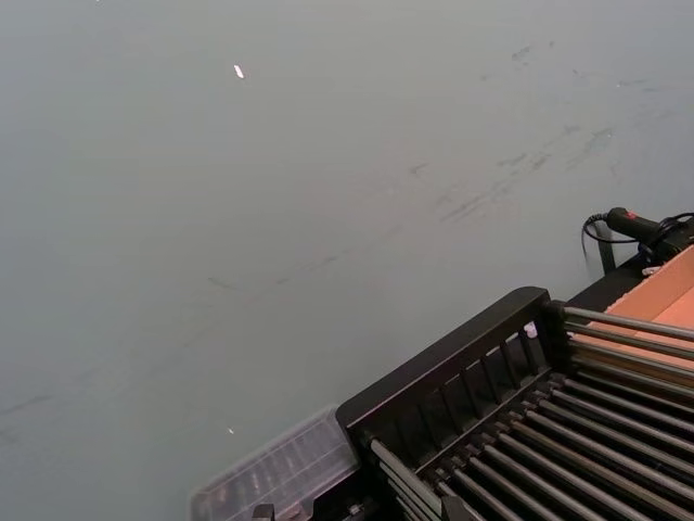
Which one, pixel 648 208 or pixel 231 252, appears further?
pixel 648 208

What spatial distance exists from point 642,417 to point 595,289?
0.965 ft

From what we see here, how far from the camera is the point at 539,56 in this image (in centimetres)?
48.0

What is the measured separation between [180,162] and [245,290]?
13.8cm

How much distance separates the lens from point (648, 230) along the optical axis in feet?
1.68

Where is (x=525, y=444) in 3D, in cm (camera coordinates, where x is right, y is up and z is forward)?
(15.0, -15.8, 36.8)

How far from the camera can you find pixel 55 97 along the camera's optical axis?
1.097ft

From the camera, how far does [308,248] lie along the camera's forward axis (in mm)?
445

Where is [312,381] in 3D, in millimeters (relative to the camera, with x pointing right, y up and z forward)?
(-43, -138, 492)

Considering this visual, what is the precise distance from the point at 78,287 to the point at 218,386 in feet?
0.55

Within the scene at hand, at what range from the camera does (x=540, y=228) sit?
0.56m

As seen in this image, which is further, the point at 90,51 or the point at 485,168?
the point at 485,168

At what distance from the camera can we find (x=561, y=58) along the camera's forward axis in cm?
49.5

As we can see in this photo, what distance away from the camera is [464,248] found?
518mm

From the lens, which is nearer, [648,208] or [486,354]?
[486,354]

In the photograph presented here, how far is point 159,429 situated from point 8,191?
0.870 ft

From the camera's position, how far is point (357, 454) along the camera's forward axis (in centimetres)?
39.7

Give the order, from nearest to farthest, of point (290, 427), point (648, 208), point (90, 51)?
point (90, 51) < point (290, 427) < point (648, 208)

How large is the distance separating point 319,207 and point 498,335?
0.695ft

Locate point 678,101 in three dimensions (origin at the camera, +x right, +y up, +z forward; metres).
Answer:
(0.465, 0.226, 0.605)

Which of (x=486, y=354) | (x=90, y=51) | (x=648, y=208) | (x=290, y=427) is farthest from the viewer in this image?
(x=648, y=208)

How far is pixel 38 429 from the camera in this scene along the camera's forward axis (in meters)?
0.41

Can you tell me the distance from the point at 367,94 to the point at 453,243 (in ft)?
0.66
